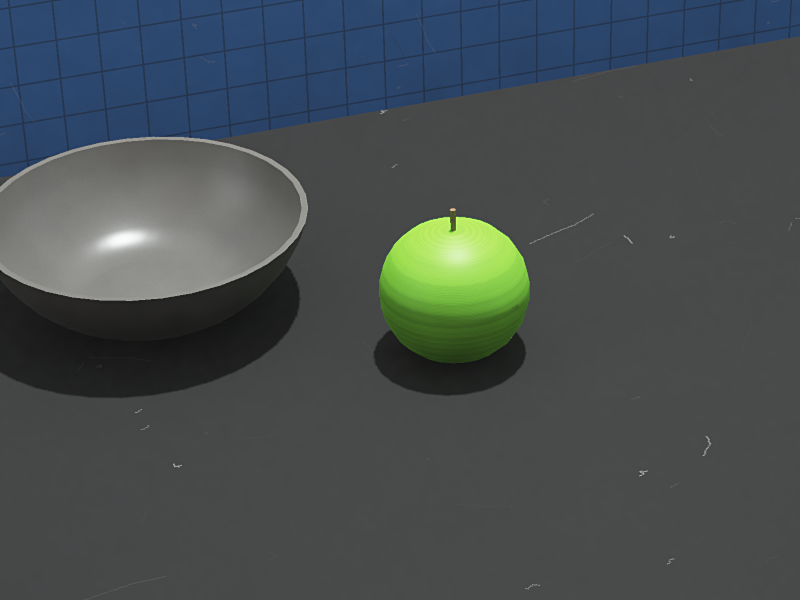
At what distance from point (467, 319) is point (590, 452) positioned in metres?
0.08

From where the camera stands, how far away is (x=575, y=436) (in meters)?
1.08

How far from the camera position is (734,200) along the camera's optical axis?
1.25m

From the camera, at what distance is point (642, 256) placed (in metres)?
1.20

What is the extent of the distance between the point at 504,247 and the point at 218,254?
6.45 inches

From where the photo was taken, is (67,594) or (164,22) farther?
(164,22)

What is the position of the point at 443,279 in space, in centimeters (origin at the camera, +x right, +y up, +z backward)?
(1.9, 0.9, -109.0)

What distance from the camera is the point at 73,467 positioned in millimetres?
1067

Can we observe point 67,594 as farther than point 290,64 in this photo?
No

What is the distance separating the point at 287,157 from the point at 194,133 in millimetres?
262

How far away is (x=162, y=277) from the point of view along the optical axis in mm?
1190

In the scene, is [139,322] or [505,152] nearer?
[139,322]

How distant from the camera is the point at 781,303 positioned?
45.79 inches

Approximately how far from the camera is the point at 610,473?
3.454 ft

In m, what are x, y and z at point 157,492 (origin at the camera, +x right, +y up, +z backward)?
(-0.101, -0.080, -1.050)

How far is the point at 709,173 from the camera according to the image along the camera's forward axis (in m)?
1.27

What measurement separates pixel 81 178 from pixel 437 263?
0.696ft

